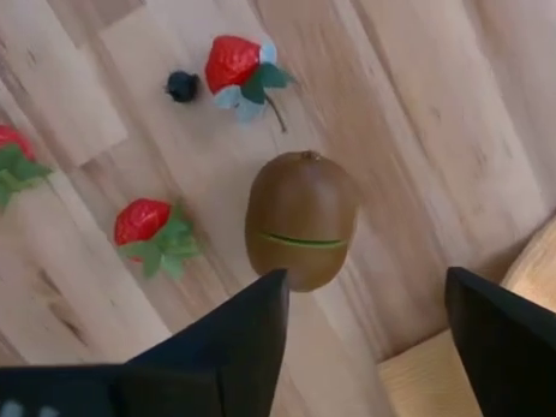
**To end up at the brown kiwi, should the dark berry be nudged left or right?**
Right.

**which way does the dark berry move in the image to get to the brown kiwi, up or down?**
Down.

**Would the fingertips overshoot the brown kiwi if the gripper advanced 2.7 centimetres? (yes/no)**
No.

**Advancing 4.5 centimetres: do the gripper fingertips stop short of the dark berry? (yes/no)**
Yes.

